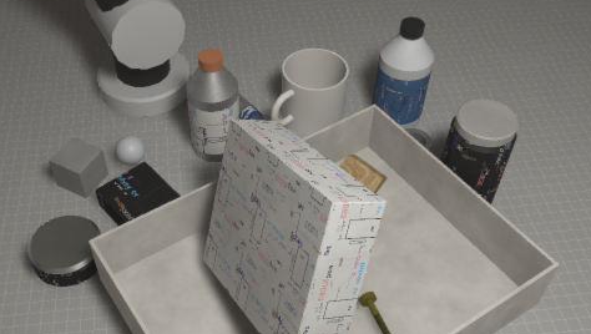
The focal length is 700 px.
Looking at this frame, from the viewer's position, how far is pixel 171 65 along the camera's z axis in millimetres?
1013

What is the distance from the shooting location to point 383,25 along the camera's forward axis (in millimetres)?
1152

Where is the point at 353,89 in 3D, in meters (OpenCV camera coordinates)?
(0.085, -0.115, 1.042)

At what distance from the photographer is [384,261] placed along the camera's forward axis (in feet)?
2.716

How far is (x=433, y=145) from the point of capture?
0.967 metres

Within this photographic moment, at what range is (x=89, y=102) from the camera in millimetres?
1004

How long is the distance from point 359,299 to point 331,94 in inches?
11.26

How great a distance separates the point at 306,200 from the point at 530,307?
33.3 cm

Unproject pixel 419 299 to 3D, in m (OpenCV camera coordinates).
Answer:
(0.139, 0.150, 0.794)

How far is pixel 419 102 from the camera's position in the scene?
0.954m

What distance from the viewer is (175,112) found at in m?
0.995

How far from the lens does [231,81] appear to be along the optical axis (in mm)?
864

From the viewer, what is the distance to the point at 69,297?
2.556 feet

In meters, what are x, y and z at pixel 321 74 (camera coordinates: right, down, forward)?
(0.036, -0.133, 1.003)

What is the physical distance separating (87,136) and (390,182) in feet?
1.376
